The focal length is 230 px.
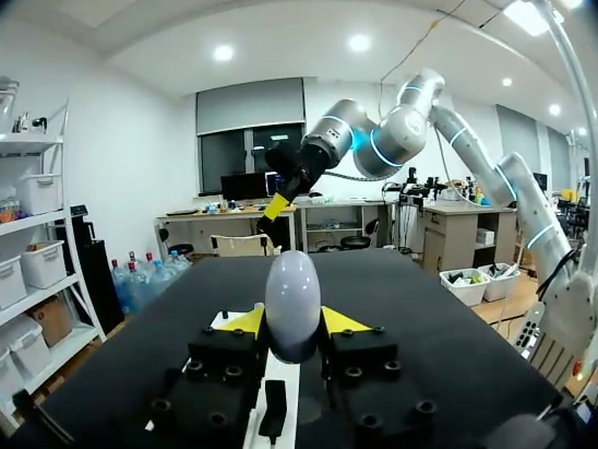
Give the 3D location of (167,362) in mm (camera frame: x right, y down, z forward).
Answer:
(-192, 205, 254)

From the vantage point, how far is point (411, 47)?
1.747m

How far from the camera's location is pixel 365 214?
2575 mm

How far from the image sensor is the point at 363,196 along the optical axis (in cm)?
282.5

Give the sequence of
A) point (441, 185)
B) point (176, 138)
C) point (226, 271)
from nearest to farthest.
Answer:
point (226, 271) → point (441, 185) → point (176, 138)

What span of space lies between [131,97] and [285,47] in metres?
1.824

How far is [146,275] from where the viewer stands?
1.458 m

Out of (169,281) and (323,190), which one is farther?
(323,190)

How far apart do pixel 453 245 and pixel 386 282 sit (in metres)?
1.486

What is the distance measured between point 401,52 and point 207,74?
93.72 inches

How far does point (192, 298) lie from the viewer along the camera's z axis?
0.461m

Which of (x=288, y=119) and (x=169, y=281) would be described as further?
(x=288, y=119)

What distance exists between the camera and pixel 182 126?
290.5 centimetres

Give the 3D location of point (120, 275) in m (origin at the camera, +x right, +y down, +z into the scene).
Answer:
(-1.421, 0.417, 1.398)

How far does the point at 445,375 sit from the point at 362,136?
0.474 m

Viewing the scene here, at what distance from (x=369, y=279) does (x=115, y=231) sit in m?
2.272

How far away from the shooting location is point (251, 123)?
2930mm

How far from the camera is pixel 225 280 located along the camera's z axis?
1.863 feet

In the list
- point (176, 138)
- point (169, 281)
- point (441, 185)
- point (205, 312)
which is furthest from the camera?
point (176, 138)

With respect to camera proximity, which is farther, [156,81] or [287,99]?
[287,99]

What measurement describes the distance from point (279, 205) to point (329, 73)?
3035 millimetres

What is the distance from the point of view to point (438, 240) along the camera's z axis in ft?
5.481

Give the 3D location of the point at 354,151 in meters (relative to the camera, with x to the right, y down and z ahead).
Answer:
(0.128, -0.168, 0.502)
